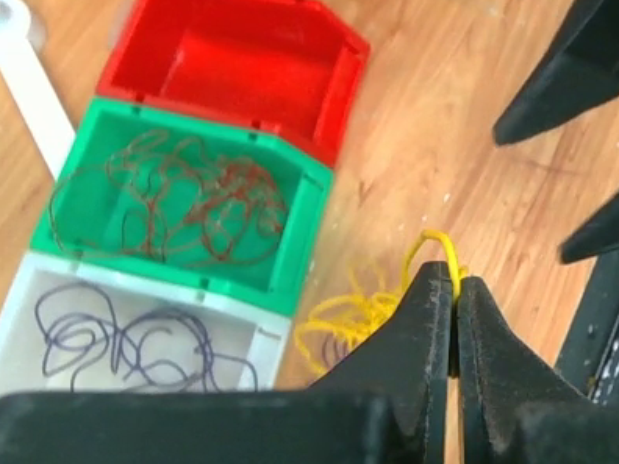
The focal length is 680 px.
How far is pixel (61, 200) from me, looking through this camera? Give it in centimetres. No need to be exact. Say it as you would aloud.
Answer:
Fifty-two centimetres.
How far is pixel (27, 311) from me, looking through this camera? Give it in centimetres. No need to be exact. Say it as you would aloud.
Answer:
Fifty-one centimetres.
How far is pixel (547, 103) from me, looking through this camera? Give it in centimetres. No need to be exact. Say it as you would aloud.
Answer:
Twenty-six centimetres.
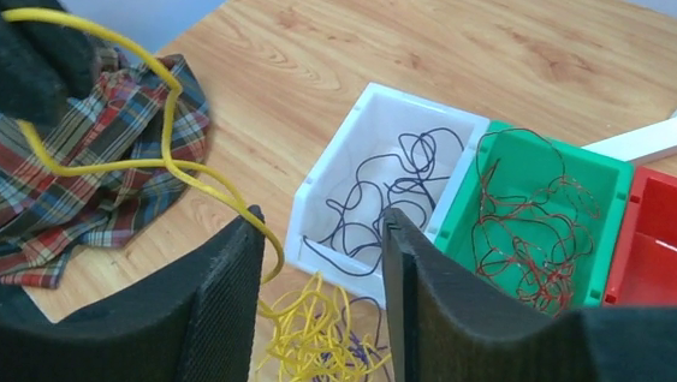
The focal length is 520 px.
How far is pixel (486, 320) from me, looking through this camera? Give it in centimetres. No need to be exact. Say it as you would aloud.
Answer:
Seven centimetres.
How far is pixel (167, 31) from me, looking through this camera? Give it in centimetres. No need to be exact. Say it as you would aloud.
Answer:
Seventy-one centimetres.
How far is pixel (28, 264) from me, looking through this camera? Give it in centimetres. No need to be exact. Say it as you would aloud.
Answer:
Fifty centimetres.
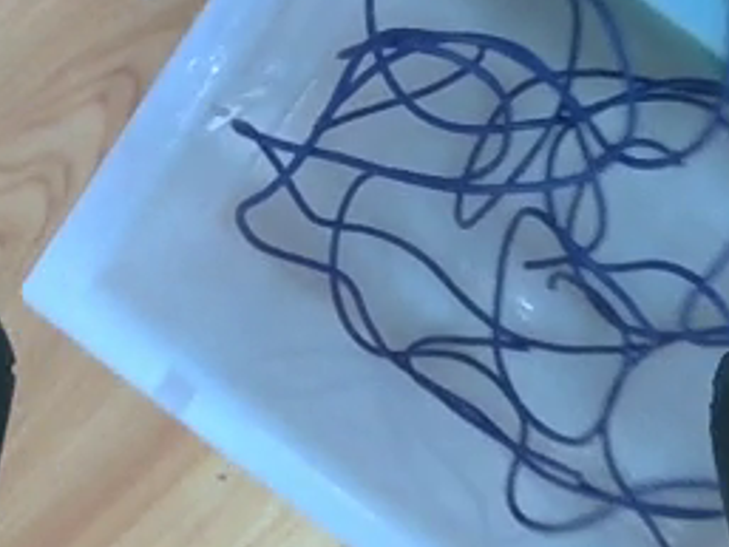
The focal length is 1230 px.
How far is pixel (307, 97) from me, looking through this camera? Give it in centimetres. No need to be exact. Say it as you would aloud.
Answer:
Twenty-four centimetres.
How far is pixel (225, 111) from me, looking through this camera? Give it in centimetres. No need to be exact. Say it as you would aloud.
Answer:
Twenty-two centimetres.
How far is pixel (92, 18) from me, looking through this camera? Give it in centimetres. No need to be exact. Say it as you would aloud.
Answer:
Thirty centimetres.
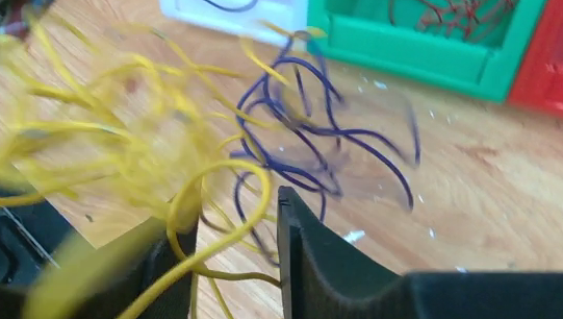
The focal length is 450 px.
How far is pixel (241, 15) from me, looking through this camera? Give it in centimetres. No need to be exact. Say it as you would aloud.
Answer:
Thirty centimetres.
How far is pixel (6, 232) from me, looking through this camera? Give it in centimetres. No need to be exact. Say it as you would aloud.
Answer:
Thirty-six centimetres.
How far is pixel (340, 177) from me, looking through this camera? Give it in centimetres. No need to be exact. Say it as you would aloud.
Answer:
Twenty-nine centimetres.
